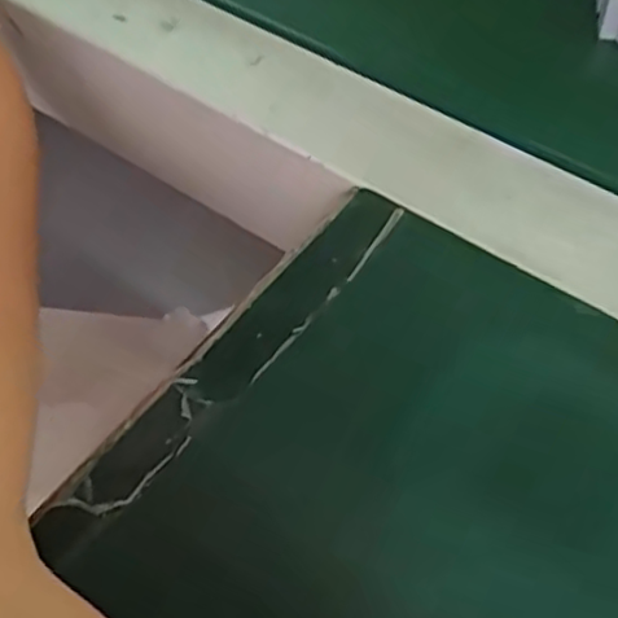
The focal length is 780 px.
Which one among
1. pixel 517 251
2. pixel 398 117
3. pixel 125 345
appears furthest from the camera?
pixel 125 345

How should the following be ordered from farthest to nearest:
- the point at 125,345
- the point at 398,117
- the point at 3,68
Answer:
1. the point at 125,345
2. the point at 3,68
3. the point at 398,117

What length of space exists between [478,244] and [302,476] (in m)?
0.10

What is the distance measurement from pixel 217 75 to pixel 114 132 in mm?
63

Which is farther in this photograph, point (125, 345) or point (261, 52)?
point (125, 345)

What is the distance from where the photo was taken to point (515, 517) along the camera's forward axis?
0.24m

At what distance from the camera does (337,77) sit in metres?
0.27

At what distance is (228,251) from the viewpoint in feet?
1.55

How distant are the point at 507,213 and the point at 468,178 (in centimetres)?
1.7

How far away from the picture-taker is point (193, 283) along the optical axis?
1.664 ft

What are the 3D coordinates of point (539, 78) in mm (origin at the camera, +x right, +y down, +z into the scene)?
(94, -92, 318)

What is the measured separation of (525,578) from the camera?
0.26m

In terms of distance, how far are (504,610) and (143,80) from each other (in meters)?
0.23

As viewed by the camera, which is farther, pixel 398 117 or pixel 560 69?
pixel 560 69

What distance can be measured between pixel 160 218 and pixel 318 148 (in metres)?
0.26

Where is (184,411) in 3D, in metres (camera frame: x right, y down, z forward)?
(-0.031, 0.026, 0.199)

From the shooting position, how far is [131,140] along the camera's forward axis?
0.32 meters

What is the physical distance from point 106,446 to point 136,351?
1.119 feet

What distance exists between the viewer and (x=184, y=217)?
18.62 inches

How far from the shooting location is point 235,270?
480 millimetres

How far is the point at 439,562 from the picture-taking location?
0.27 m

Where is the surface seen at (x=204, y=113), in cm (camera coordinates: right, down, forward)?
(-3.4, -6.4, 27.0)

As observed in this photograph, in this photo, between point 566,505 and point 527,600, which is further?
point 527,600
